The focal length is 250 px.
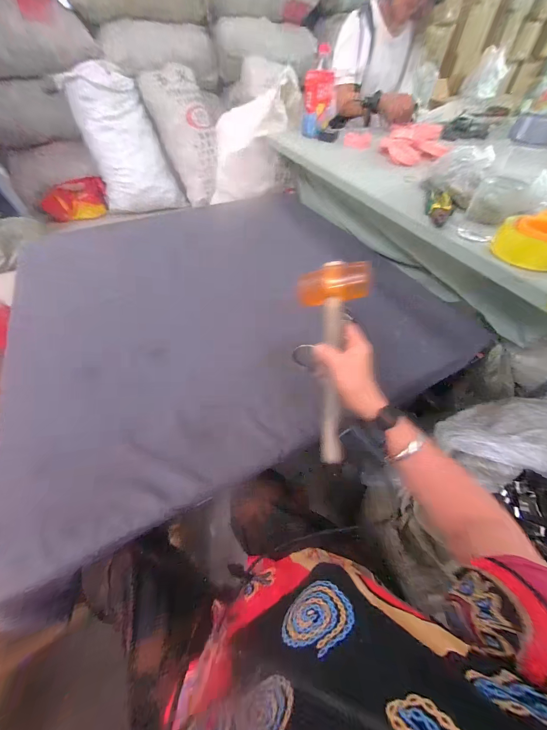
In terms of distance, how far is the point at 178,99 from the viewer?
1.674 m

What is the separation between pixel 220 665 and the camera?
0.273 metres

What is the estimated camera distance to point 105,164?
172.4 cm

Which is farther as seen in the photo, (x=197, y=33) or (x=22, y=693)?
(x=197, y=33)

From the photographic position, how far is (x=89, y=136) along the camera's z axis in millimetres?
1613

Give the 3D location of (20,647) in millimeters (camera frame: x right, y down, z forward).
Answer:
(-360, 402, 362)

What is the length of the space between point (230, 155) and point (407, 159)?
0.710 meters

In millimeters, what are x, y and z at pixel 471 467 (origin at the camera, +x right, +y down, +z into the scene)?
(303, 156, 389)

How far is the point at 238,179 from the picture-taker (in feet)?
3.662

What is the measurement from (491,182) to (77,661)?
3.210 ft

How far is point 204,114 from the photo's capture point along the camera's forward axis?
1796 mm

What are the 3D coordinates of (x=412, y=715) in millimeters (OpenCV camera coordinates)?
(83, 208, 151)

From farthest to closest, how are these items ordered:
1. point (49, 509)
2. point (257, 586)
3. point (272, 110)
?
point (272, 110), point (49, 509), point (257, 586)

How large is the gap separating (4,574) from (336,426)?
0.473 m

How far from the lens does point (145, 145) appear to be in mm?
1800

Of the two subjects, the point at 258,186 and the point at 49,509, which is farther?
the point at 258,186

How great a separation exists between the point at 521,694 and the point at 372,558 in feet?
1.018

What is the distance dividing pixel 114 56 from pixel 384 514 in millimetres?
3019

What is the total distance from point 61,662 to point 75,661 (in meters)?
0.018

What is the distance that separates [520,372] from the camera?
631 millimetres

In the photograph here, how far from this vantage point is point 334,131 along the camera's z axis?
0.867 metres

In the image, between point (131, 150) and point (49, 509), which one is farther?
point (131, 150)

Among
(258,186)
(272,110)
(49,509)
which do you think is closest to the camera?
(49,509)
